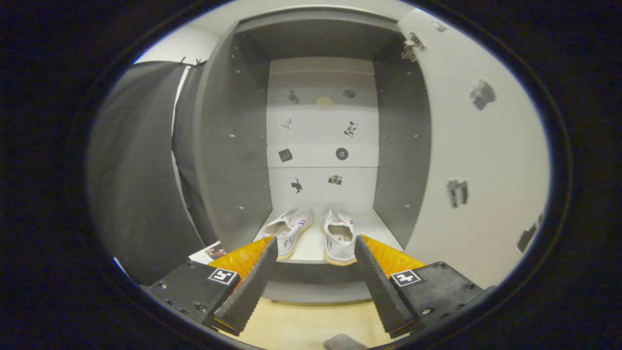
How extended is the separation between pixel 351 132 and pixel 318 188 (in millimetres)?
257

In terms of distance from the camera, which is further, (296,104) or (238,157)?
(296,104)

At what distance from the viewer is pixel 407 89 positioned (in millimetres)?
266

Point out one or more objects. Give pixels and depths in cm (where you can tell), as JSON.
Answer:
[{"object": "shoe cabinet", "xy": [228, 146], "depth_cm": 28.1}, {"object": "cabinet door", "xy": [478, 160]}, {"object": "pale wood floor", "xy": [306, 323]}]

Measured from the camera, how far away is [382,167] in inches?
19.34

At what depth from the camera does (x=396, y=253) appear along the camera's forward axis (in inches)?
4.03

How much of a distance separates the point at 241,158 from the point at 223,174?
8.8 centimetres

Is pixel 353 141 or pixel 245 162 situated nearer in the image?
pixel 245 162

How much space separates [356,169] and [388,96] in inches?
12.33

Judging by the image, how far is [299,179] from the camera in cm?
56.1

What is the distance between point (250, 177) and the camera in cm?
39.6

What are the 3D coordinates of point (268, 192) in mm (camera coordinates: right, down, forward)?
(-169, 64, 551)

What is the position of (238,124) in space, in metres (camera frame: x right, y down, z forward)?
(-0.179, -0.139, 0.313)

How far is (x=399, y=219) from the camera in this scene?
0.357 meters

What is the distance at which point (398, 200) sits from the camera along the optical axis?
0.373 metres

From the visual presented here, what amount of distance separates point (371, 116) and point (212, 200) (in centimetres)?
55.1

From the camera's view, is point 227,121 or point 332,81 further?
point 332,81

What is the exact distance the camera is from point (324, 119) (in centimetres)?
50.6
